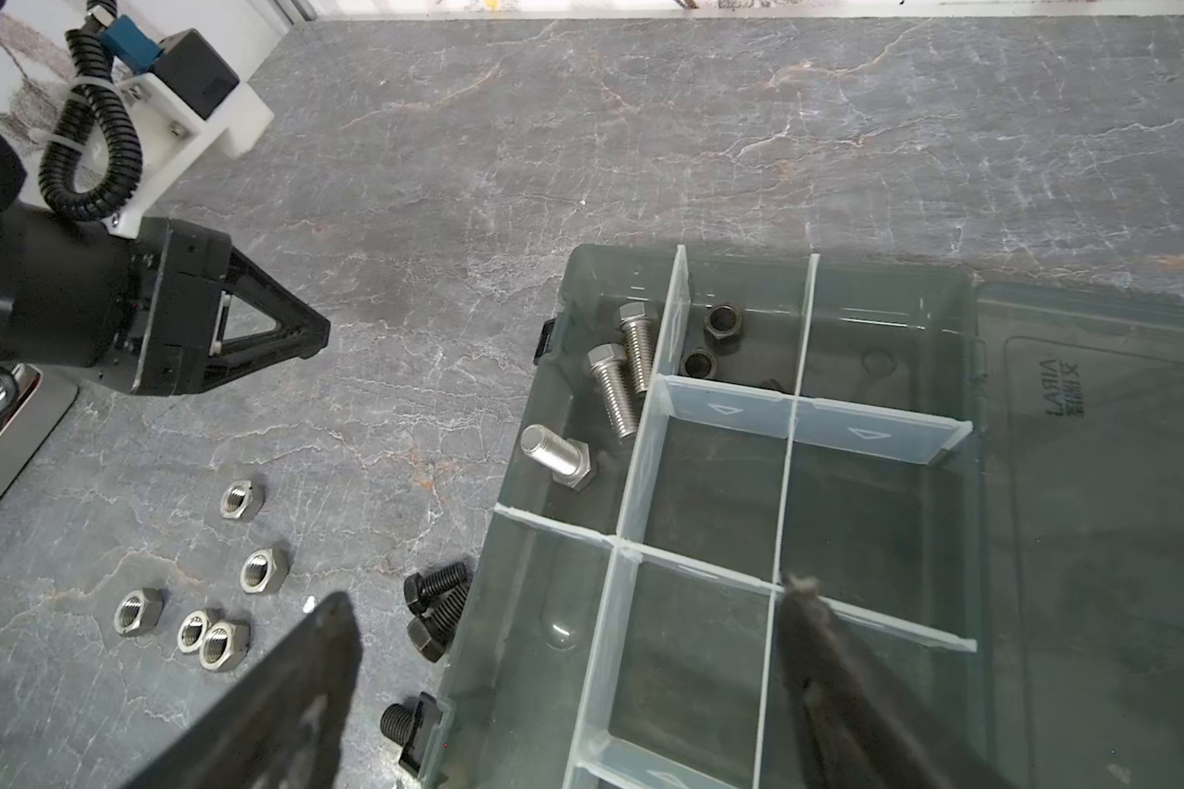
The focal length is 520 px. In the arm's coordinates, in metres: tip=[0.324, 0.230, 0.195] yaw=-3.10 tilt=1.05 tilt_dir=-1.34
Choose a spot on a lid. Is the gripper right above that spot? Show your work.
Lid: pixel (1120, 481)
Where the gripper would land: (678, 656)
Error right in the picture ≈ 0.194 m
Error up in the picture ≈ 0.060 m
Picture right, in the arm's axes = (cos(yaw), sin(yaw)) = (cos(-3.10), sin(-3.10)) = (-0.999, -0.042)
Picture up, in the arm's axes = (-sin(yaw), cos(yaw)) = (0.042, -0.999)
Move = error right * picture right + error up * picture up = 0.194 * (-0.999, -0.042) + 0.060 * (0.042, -0.999) = (-0.191, -0.068) m
New position = tip + move = (0.324, 0.230) + (-0.191, -0.068) = (0.133, 0.162) m
Distance to move = sqrt((-0.191)^2 + (-0.068)^2) = 0.203 m
Lined up (within 0.02 m)? 0.203 >= 0.02, so no
